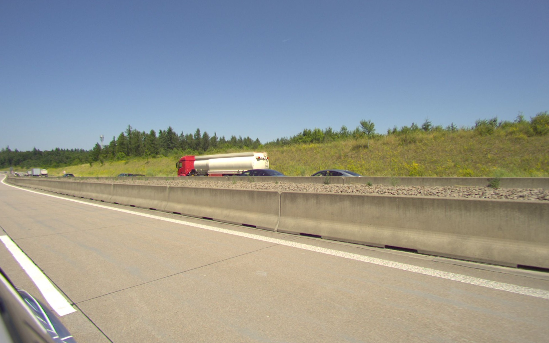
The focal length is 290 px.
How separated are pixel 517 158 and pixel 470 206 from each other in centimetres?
2533

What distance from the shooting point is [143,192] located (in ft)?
42.4

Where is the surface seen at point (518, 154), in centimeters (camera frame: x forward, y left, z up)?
(2438, -2049, 137)

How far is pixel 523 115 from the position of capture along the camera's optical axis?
2875 centimetres

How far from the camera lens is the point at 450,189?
22.6 feet

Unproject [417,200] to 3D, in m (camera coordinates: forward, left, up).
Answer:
(5.47, -2.71, -0.53)

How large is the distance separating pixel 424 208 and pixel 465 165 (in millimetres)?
25005

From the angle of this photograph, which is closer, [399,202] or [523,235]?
[523,235]

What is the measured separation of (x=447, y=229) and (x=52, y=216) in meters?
12.5

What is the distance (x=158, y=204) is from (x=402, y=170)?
24345 mm

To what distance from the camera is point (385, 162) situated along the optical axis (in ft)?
102

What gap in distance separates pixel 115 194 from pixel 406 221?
14616mm

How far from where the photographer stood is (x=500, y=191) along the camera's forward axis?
6.08 m

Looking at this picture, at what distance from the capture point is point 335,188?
8410 millimetres

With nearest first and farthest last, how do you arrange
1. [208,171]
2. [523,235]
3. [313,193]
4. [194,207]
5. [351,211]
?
[523,235], [351,211], [313,193], [194,207], [208,171]

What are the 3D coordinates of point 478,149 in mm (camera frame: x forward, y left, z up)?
(26837, -18941, 1993)

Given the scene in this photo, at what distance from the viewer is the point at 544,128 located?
25.0 meters

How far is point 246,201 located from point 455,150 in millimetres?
27181

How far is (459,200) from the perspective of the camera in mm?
5038

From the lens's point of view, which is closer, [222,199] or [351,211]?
[351,211]

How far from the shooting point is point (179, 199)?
10802 mm

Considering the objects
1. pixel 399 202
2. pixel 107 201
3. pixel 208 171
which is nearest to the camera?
pixel 399 202

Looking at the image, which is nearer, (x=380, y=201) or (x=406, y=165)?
(x=380, y=201)
